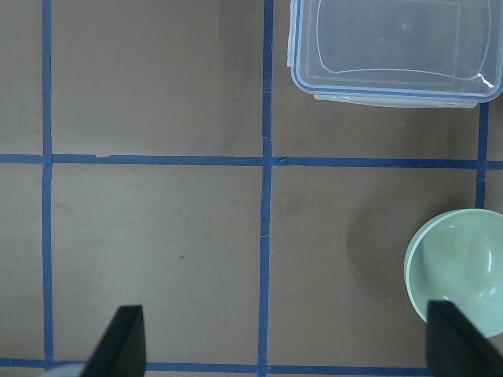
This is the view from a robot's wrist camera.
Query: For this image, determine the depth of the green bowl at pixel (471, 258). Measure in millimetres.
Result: The green bowl is at a depth of 515mm.
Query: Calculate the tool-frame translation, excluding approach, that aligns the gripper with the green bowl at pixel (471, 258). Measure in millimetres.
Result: In gripper coordinates, pointing the fingers straight at the green bowl at pixel (471, 258) calls for a shift of 236mm to the right and 100mm down.
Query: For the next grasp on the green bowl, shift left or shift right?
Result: In the photo, the green bowl is found to the right of the gripper.
